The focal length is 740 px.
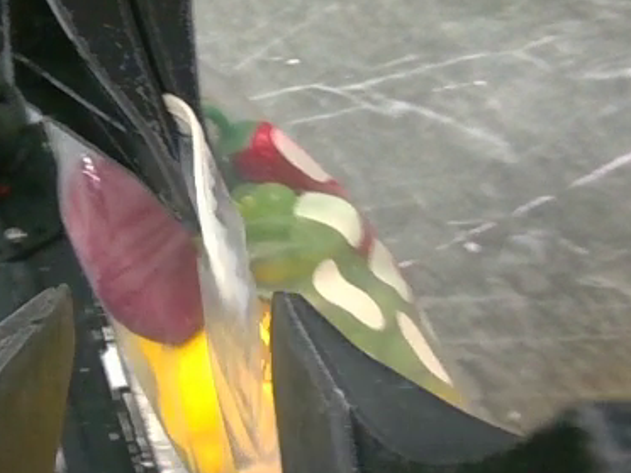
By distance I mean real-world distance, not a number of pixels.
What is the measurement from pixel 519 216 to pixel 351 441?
464mm

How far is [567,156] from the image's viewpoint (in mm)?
530

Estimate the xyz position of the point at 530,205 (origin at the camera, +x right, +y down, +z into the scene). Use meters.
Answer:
(0.141, -0.021, 0.522)

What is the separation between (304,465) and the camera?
0.10 metres

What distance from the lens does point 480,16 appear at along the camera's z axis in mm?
582

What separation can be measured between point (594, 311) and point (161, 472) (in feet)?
0.98

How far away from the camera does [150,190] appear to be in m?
0.23

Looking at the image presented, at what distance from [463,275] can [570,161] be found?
108 millimetres

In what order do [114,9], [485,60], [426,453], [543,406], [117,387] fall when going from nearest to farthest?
1. [426,453]
2. [114,9]
3. [543,406]
4. [117,387]
5. [485,60]

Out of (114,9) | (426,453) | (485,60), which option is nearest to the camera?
(426,453)

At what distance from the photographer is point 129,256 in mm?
248

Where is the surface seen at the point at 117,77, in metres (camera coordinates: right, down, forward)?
(-0.054, -0.044, 0.194)

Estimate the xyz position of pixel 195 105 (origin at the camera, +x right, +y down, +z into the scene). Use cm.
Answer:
(-3.6, -3.9, 21.4)

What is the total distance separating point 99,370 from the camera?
0.52 metres

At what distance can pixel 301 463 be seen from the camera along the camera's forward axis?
0.349 feet

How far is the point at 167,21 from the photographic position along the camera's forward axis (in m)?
0.20

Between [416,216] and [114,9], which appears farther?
[416,216]

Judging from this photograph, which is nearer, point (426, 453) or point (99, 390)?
point (426, 453)

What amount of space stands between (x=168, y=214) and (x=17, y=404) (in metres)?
0.15

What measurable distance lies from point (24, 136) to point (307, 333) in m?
0.54

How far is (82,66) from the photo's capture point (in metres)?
0.21

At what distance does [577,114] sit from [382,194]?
0.471 ft

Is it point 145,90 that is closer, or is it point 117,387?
point 145,90
